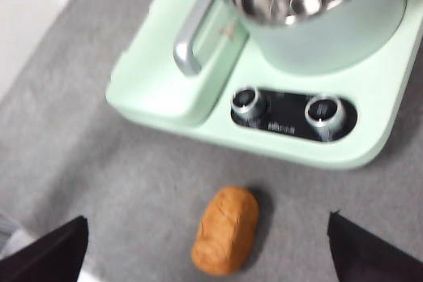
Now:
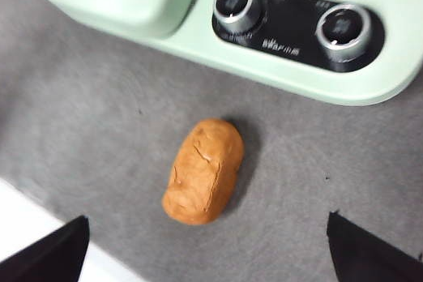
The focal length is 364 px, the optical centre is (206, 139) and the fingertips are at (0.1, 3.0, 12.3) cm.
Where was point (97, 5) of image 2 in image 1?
[147, 105]
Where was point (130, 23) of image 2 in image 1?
[170, 116]
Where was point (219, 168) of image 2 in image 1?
[237, 223]
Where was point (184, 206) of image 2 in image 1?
[209, 255]
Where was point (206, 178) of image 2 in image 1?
[227, 231]
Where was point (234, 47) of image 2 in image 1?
[248, 130]
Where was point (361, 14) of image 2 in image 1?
[334, 100]
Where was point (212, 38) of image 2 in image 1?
[231, 125]
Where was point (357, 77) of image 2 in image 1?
[339, 145]
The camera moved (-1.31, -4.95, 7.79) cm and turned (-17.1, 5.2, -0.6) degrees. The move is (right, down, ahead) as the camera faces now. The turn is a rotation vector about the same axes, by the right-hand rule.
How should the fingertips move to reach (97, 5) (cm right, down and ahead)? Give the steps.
In image 1: (147, 105)
Lens distortion: small
With the camera's turn undone = (147, 105) rotated by (17.1, -5.2, 0.6) degrees = (107, -14)
Shift in y = -14 − 5 = -19 px
Pixels from centre = -14 − 139 = -153 px
Depth = (focal length × move down − pixels from centre × move ahead) / shift = (364 × (-4.95) − (-153) × 7.79) / (-19) = (-1801.8 − (-1191.87)) / (-19) = -609.93 / (-19) = 32.1 cm
Right of the camera ≈ -9.5 cm
Down from the camera ≈ -11.7 cm
From the fingertips = (right, down, depth) − fingertips = (-9.5, -11.7, 32.1) − (0.1, 3.0, 12.3) = (-9.6, -14.7, 19.8) cm
Between the fingers? no
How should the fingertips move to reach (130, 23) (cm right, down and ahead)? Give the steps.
In image 1: (170, 116)
Lens distortion: small
With the camera's turn undone = (170, 116) rotated by (17.1, -5.2, 0.6) degrees = (133, 0)
Shift in y = 0 − 23 = -23 px
Pixels from centre = 0 − 139 = -139 px
Depth = (focal length × move down − pixels from centre × move ahead) / shift = (364 × (-4.95) − (-139) × 7.79) / (-23) = (-1801.8 − (-1082.81)) / (-23) = -718.99 / (-23) = 31.3 cm
Right of the camera = (x − centre x) × depth / focal length = (130 − 206) × 31.3 / 364 = -6.5 cm
Down from the camera = (y − centre y) × depth / focal length = (23 − 139) × 31.3 / 364 = -10.0 cm
From the fingertips = (right, down, depth) − fingertips = (-6.5, -10.0, 31.3) − (0.1, 3.0, 12.3) = (-6.6, -13.0, 19.0) cm
Between the fingers? no
